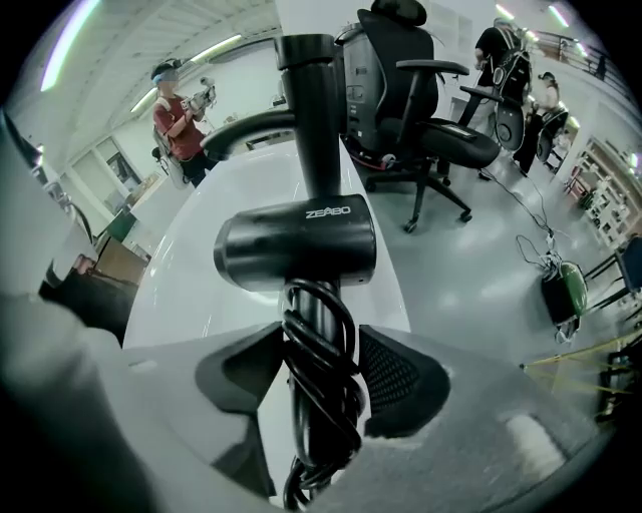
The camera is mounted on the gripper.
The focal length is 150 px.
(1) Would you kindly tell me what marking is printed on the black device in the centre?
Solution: Light lettering that appears to read "ZEABO"
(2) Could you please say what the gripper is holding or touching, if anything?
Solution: The gripper's jaws are around the handle of a black hair dryer with its cord wrapped around it.
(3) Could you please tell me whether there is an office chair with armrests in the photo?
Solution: Yes, there is a black office chair with armrests.
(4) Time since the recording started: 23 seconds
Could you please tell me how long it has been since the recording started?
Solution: 23 seconds
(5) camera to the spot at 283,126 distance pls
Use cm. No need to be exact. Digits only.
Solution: 10
